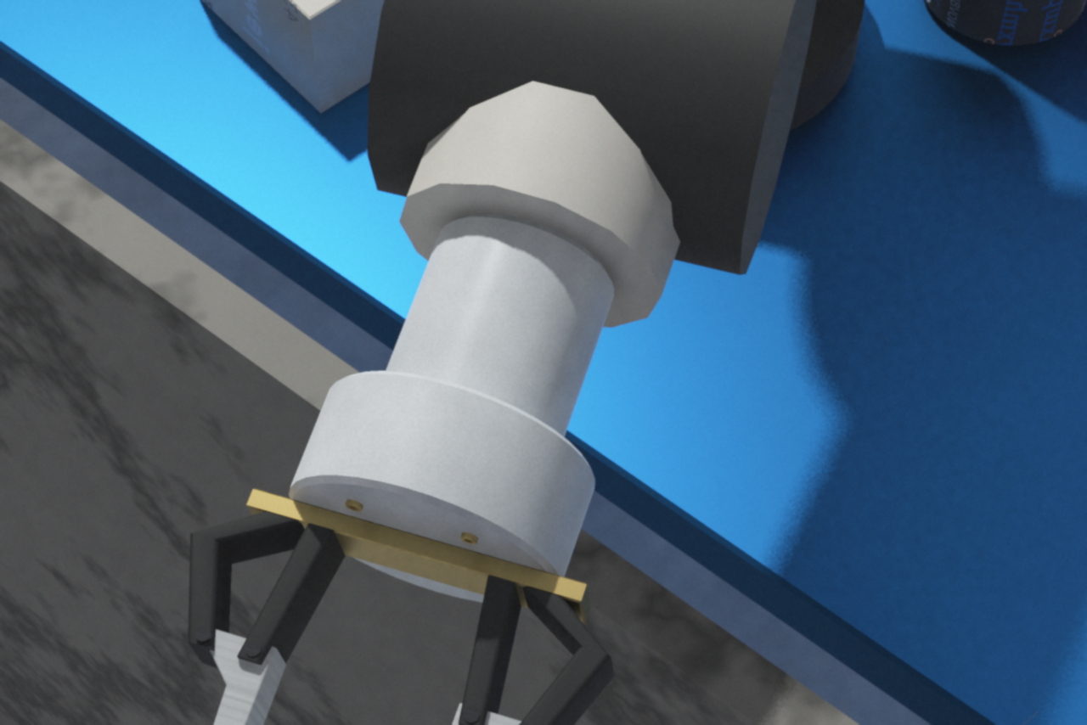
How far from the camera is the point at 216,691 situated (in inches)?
43.41

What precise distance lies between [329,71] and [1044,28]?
31.9cm

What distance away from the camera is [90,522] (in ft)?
3.439

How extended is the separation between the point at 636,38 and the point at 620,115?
0.073 feet

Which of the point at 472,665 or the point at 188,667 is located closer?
the point at 472,665

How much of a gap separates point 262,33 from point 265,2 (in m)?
0.026

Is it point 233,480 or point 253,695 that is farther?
point 233,480

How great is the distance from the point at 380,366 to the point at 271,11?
2.490ft

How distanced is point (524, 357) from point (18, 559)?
0.622 metres

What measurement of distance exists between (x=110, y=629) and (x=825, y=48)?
0.476m

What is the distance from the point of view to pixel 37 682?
4.471 ft

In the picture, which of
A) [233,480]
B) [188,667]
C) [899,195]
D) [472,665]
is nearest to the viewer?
[472,665]

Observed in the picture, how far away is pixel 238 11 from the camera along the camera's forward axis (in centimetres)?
100.6

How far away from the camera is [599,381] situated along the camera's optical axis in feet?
3.017

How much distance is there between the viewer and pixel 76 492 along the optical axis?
1030mm

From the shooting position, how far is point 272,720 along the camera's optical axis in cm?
107.2

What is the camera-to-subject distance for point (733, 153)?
65.0 centimetres

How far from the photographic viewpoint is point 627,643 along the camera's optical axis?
727 millimetres

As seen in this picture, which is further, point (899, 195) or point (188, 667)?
point (188, 667)

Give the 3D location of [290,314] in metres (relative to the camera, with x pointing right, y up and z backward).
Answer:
(-0.195, 0.037, -1.744)

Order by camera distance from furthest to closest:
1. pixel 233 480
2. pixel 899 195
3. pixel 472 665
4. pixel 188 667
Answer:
1. pixel 188 667
2. pixel 899 195
3. pixel 233 480
4. pixel 472 665

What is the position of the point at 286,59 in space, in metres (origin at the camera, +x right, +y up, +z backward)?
(-0.113, 0.133, -0.992)

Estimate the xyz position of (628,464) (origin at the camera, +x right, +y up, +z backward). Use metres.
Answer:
(0.034, -0.041, -0.898)
